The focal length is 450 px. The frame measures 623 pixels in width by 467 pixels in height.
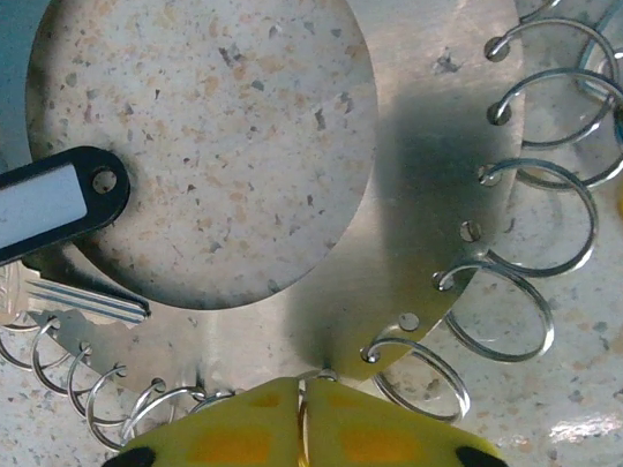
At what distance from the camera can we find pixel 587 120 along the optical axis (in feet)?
0.282

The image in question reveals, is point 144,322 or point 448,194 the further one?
point 144,322

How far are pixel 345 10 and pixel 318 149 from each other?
0.029 meters

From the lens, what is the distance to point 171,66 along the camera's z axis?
0.105m

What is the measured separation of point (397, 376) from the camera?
104 millimetres

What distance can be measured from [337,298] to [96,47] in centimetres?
8.5

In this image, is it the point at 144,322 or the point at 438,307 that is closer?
the point at 438,307

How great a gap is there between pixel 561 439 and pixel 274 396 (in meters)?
0.064

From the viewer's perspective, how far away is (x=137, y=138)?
0.111 meters

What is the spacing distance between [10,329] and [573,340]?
5.83 inches

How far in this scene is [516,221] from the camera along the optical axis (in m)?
0.092

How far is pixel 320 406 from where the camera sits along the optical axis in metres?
0.076

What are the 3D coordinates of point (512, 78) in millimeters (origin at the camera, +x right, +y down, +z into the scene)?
(39, -30, 87)

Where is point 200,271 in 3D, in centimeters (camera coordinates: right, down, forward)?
(-2.8, 1.0, 11.3)

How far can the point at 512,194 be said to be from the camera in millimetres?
91

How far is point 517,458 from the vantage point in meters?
0.100

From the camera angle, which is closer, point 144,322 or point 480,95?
point 480,95

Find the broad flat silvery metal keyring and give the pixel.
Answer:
[410,181]
